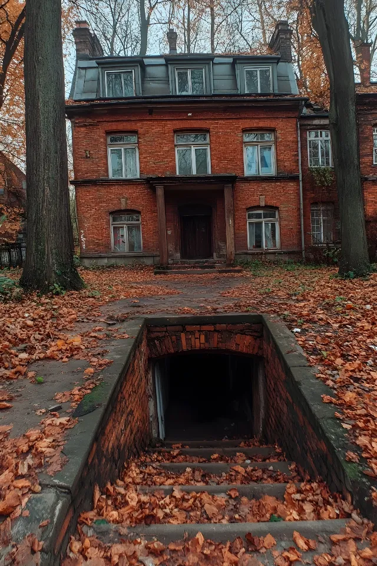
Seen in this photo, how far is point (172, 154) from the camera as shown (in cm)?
1498

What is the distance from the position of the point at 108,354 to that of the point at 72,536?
2.06 meters

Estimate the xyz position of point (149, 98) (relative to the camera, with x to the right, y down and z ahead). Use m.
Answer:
(-1.73, -8.27, 14.49)

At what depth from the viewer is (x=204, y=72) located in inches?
607

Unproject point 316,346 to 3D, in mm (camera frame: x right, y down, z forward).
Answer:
(1497, 747, 3768)

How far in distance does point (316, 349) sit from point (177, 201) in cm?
1274

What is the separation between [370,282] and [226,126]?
1050 cm

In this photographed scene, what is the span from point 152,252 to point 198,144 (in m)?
5.50

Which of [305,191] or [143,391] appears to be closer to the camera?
[143,391]

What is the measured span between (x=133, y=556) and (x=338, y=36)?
421 inches

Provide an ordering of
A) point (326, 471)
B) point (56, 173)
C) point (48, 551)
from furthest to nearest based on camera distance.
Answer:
point (56, 173) > point (326, 471) > point (48, 551)

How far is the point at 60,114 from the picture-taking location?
7.21 metres

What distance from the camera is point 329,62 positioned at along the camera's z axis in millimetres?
8586

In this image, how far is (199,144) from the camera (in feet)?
49.6

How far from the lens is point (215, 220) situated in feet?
51.1

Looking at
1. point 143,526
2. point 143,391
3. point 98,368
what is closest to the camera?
point 143,526

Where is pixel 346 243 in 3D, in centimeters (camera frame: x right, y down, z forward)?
(428, -106, 876)

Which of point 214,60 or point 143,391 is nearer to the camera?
point 143,391

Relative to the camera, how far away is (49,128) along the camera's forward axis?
701 centimetres

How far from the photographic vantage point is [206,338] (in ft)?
16.4

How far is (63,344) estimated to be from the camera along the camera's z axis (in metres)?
3.96

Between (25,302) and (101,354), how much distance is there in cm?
335
